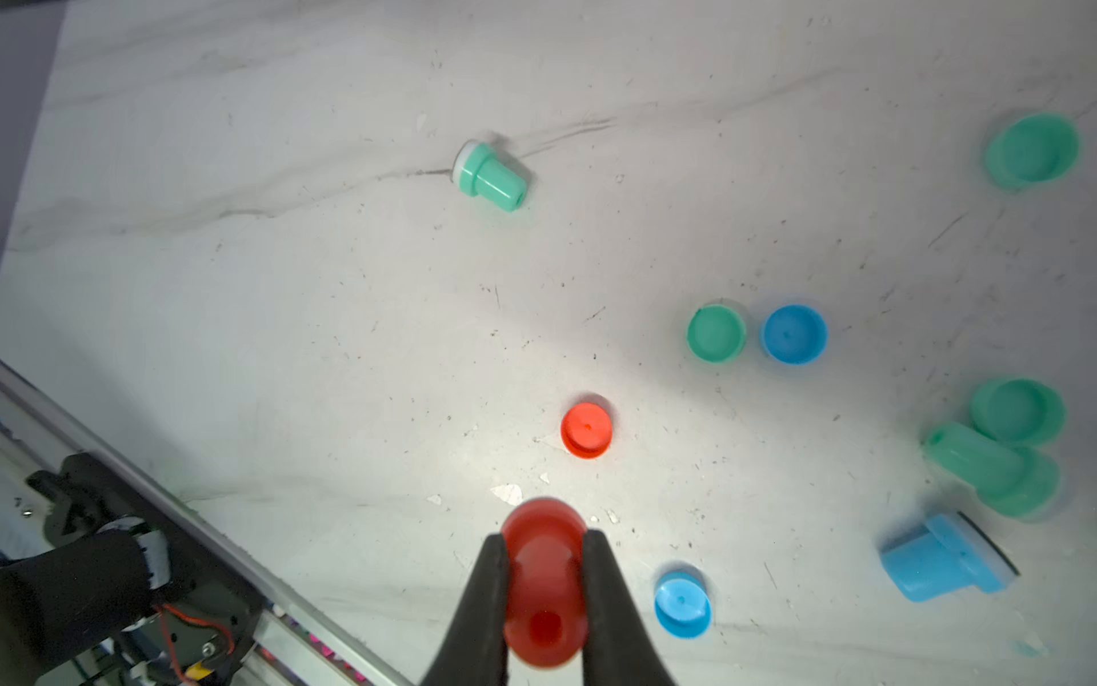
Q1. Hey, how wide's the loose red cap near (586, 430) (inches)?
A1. Around 1.1 in, I'd say.

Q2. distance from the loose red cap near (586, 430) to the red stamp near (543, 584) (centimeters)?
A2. Approximately 13.0 cm.

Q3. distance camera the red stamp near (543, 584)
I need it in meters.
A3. Estimated at 0.075 m.

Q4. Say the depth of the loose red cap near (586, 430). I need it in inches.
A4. It's roughly 8.0 in from the lens.

